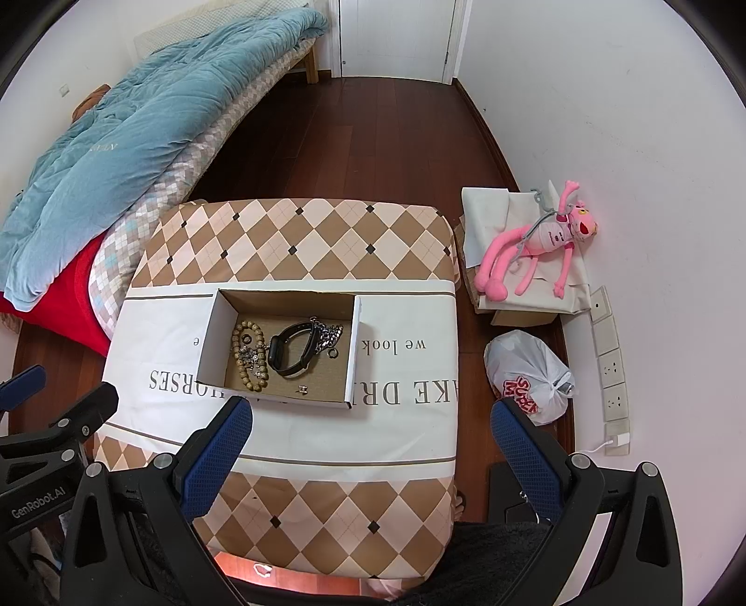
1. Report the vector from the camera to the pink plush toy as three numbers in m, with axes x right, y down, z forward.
(0.506, -0.233, 0.673)
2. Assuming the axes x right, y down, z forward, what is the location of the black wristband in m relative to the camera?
(-0.114, 0.028, 0.354)
